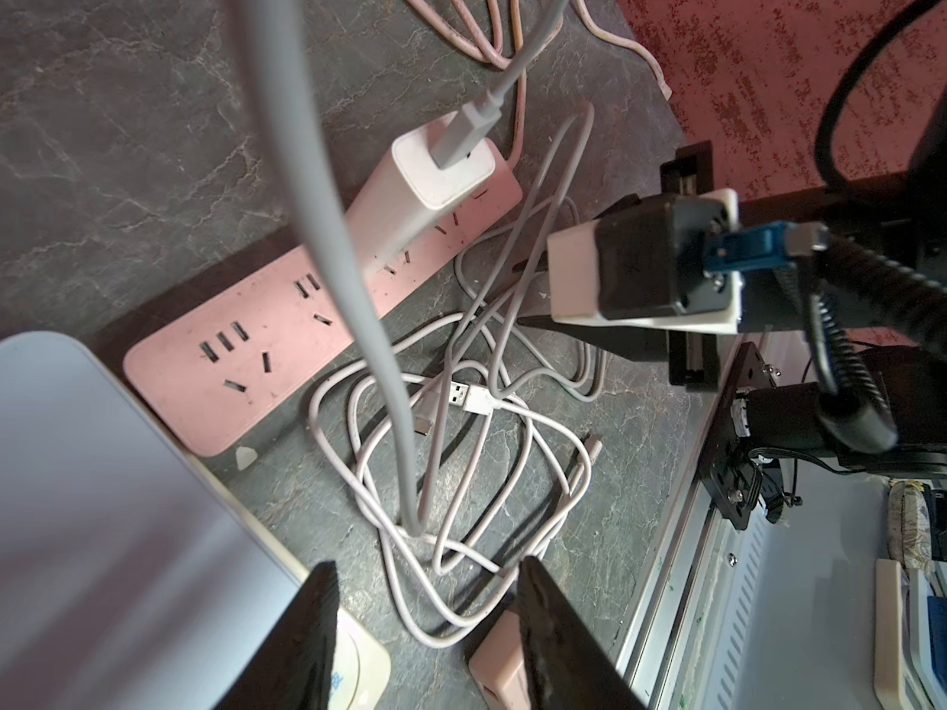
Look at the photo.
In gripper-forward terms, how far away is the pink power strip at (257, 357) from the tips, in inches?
About 2.8 inches along the axis.
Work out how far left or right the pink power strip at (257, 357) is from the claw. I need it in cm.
6.4 centimeters to the left, approximately.
